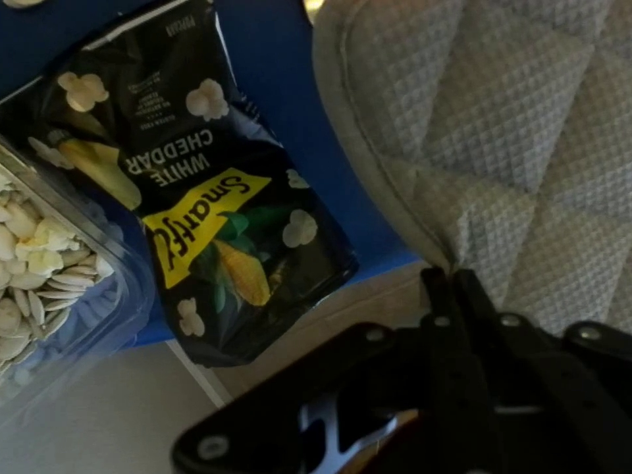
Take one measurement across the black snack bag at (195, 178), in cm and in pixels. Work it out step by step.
True size ≈ 16.2 cm
Opposite edges: (85, 47), (306, 311)
Size in the image = √((306 - 85)² + (311 - 47)²) = 344 px
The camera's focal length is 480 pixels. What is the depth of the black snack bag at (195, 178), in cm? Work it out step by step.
Distance from the camera = focal length · true size / size in the image = 480 · 16.2 / 344 = 22.6 cm
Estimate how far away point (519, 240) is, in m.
0.173
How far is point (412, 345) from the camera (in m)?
0.125
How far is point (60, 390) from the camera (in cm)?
25.3
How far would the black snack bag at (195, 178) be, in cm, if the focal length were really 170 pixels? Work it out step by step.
Distance from the camera = focal length · true size / size in the image = 170 · 16.2 / 344 = 8.0 cm
